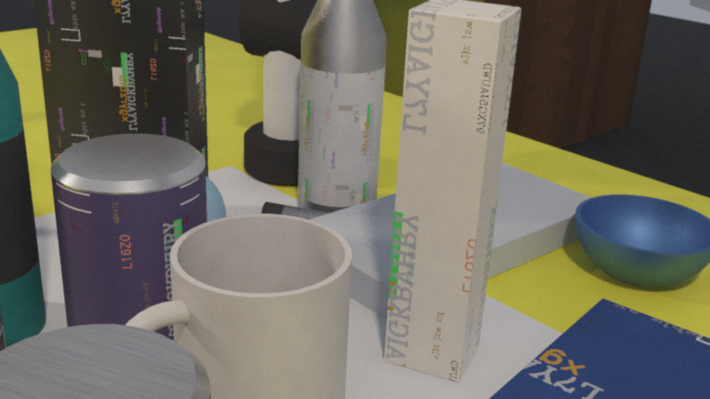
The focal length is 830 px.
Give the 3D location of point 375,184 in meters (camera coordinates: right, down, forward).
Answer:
(0.015, -0.011, 0.610)

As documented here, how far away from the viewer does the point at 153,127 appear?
21.35 inches

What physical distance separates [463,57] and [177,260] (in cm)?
15.6

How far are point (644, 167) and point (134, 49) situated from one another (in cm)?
227.2

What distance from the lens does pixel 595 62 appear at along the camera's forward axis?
8.652 ft

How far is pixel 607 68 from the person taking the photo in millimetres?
2703

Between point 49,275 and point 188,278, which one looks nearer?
point 188,278

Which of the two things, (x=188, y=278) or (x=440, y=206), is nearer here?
(x=188, y=278)

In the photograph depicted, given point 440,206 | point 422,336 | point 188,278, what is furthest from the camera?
point 422,336

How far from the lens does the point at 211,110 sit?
839 millimetres

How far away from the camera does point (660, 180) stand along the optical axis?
2454mm

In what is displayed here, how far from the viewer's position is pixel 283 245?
16.14 inches

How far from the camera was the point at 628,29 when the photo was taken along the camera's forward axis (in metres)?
2.719

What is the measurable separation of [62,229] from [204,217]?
0.067 m

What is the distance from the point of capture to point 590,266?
0.566 m

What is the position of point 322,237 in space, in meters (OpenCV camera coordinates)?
(-0.015, 0.018, 0.397)

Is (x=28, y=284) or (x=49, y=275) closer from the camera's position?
(x=28, y=284)

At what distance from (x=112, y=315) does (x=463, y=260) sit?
17.3 centimetres

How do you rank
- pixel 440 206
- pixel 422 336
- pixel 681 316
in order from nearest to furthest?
pixel 440 206, pixel 422 336, pixel 681 316

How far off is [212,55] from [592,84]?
1885 millimetres

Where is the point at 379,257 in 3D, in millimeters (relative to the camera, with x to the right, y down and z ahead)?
(15, 36, 512)

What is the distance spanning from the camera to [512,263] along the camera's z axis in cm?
55.3

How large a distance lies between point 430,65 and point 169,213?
140 mm
